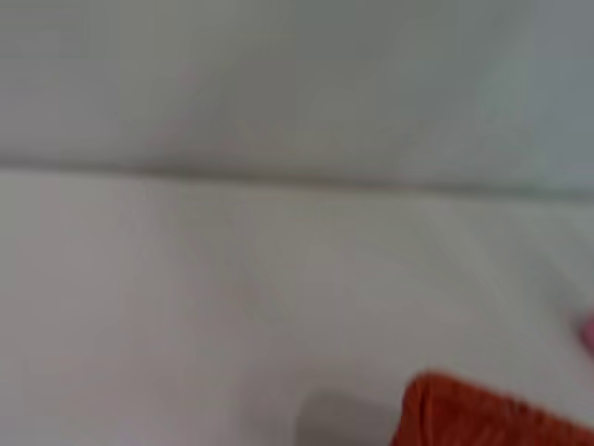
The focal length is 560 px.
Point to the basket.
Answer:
[482,418]

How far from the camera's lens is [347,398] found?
44.1 cm
